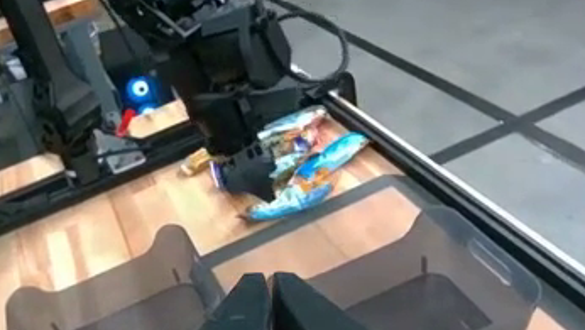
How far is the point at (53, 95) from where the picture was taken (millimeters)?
Somewhere near 672 mm.
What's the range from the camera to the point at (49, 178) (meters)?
Its depth is about 0.80 m.
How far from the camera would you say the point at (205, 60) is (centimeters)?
Maybe 52 cm.
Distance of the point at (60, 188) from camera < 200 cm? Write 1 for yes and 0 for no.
1
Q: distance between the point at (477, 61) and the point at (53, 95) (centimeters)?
That's roughly 232 cm.
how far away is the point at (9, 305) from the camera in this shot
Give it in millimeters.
About 506 mm from the camera.
